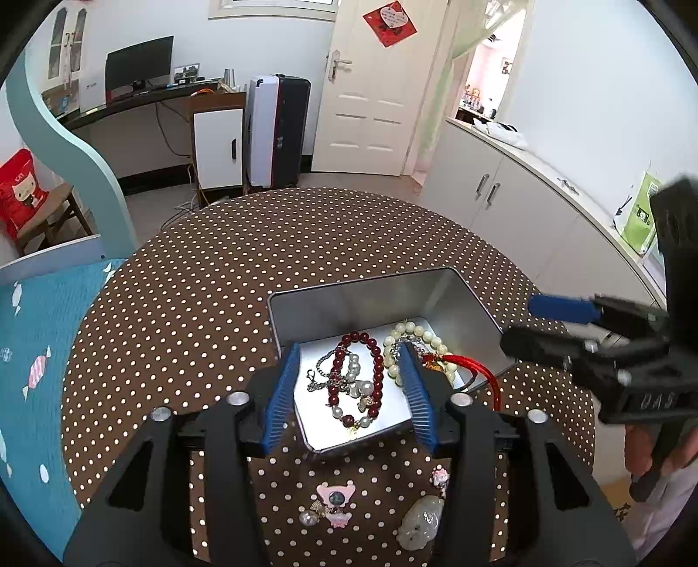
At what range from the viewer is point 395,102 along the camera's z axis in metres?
1.751

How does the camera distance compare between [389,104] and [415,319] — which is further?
[389,104]

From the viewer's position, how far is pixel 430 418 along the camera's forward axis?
71mm

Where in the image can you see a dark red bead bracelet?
(364, 371)

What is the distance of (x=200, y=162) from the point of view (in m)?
1.185

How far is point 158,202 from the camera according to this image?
1.472m

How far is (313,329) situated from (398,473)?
12.3cm

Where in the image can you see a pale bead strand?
[418, 338]

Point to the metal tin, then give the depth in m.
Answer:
(349, 305), 0.188 m

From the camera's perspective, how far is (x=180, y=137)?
1467 millimetres

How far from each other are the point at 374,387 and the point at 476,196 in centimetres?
105.9

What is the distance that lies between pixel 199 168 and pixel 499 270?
4.857 feet

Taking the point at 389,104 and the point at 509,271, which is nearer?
the point at 509,271

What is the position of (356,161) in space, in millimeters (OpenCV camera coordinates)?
(58, -990, 2067)

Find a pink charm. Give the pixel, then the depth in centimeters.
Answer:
(334,503), 12.1 centimeters

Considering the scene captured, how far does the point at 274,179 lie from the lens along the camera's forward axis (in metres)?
1.596

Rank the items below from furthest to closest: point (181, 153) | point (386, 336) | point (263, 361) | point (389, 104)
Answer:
point (389, 104) > point (181, 153) > point (386, 336) > point (263, 361)

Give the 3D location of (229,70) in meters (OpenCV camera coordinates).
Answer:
(-0.794, -1.398, 1.223)

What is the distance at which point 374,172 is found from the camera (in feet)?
7.222

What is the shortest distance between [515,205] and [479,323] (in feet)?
2.923

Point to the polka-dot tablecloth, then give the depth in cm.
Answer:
(261, 261), 26.3 cm

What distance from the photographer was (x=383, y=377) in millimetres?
193

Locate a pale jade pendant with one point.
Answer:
[421,519]
